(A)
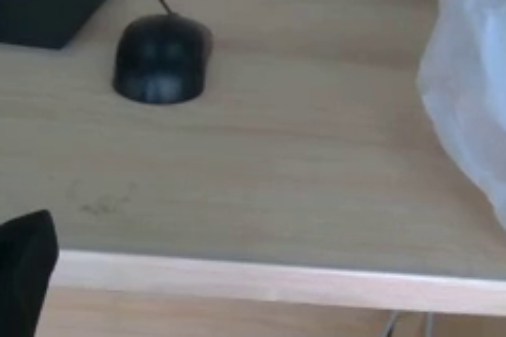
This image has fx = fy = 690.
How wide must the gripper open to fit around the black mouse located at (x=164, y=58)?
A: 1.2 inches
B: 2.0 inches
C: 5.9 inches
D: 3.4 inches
B
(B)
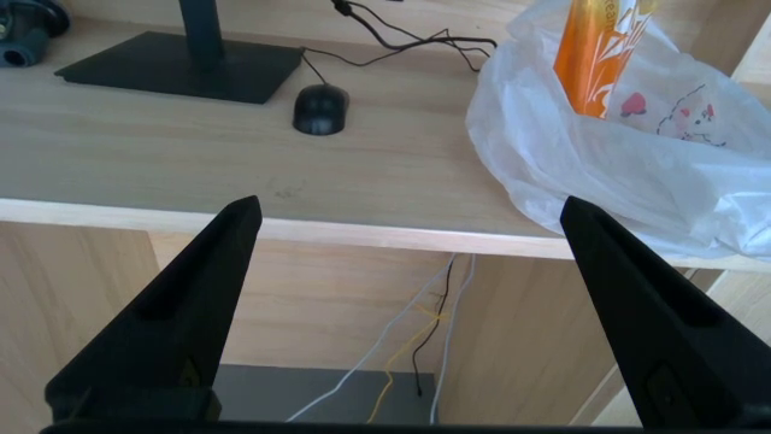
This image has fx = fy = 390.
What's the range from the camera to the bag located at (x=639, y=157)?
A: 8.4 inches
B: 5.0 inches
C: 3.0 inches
A
